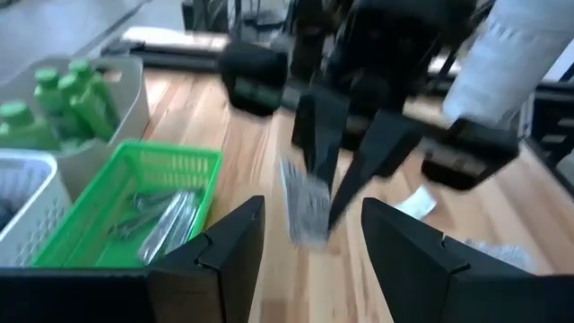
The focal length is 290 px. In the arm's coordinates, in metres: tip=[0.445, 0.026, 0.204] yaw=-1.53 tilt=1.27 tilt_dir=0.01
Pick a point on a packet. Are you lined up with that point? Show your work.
Packet: pixel (303, 204)
Where the gripper would land if lowered straight down: (311, 234)
Error right in the image ≈ -0.005 m
Error up in the image ≈ 0.008 m
Image right, in the arm's axes = (cos(yaw), sin(yaw)) = (cos(-1.53), sin(-1.53)) = (0.041, -0.999)
Image up, in the arm's axes = (-sin(yaw), cos(yaw)) = (0.999, 0.041)
Move = error right × image right + error up × image up = -0.005 × (0.041, -0.999) + 0.008 × (0.999, 0.041) = (0.008, 0.005) m
Goal = tip + move = (0.445, 0.026) + (0.008, 0.005) = (0.453, 0.031) m
Length of the move = √(0.008² + 0.005²) = 0.009 m
Lined up (within 0.02 m)? 0.009 < 0.02, so yes
